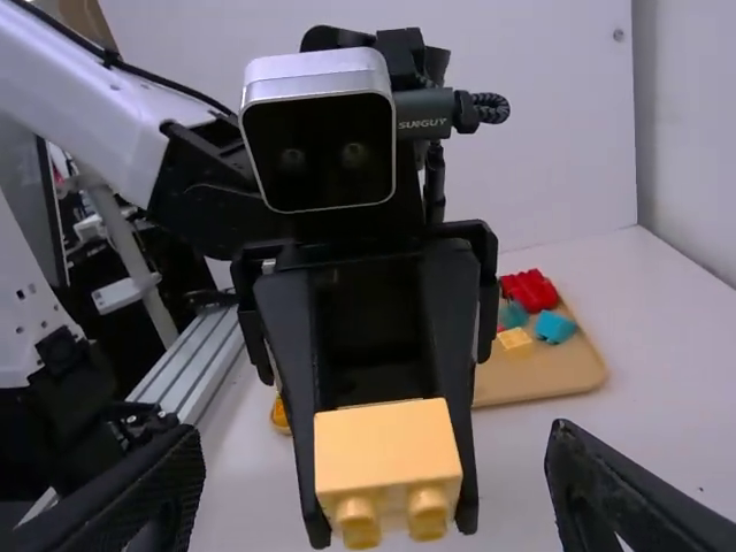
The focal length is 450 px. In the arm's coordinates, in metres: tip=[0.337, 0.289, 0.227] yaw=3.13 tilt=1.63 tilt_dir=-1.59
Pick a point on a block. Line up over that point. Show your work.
Block: pixel (388, 461)
Going straight down, the gripper lands at: (377, 463)
Offset right in the image ≈ 0.002 m
Offset up in the image ≈ 0.000 m
Image right, in the arm's axes = (cos(yaw), sin(yaw)) = (cos(3.13), sin(3.13)) = (-1.000, 0.012)
Image up, in the arm's axes = (-sin(yaw), cos(yaw)) = (-0.012, -1.000)
Move = offset right * image right + offset up * image up = 0.002 * (-1.000, 0.012) + 0.000 * (-0.012, -1.000) = (-0.002, 0.000) m
New position = tip + move = (0.337, 0.289) + (-0.002, 0.000) = (0.335, 0.289) m
Distance to move = sqrt((-0.002)^2 + 0.000^2) = 0.002 m
Lined up to begin with (within 0.02 m)? 0.002 < 0.02, so yes
